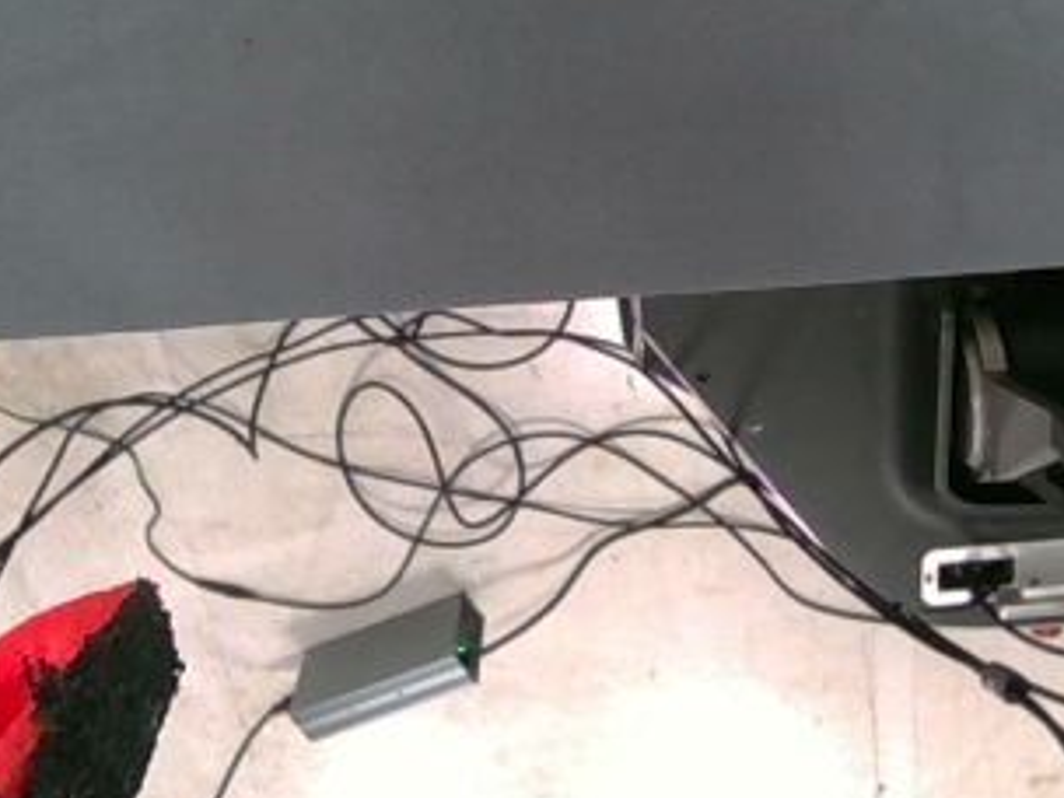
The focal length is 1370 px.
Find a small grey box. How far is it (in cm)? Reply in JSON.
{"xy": [383, 666], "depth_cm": 144.1}
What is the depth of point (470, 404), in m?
1.35
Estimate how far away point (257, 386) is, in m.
1.34
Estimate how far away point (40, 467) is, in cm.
138.4
